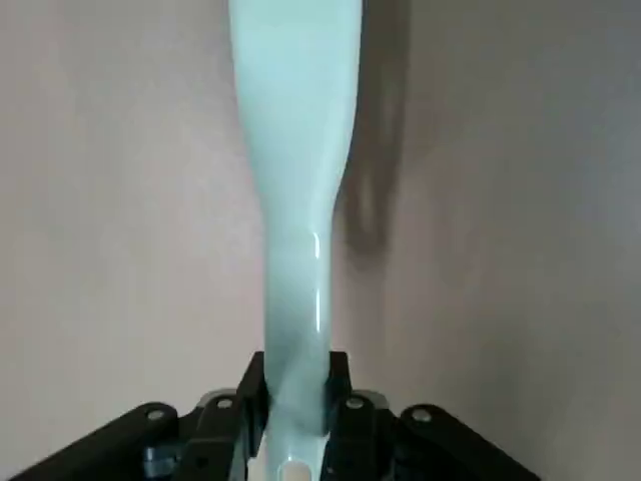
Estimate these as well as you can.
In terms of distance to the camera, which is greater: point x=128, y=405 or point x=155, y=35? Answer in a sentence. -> Point x=128, y=405 is more distant.
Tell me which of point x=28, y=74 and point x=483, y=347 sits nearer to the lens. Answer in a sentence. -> Point x=28, y=74 is closer to the camera.
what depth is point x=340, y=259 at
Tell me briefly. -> About 24.2 cm.
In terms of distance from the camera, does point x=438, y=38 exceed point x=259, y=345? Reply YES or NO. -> NO
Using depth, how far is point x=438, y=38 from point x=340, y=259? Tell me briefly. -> ~13.0 cm
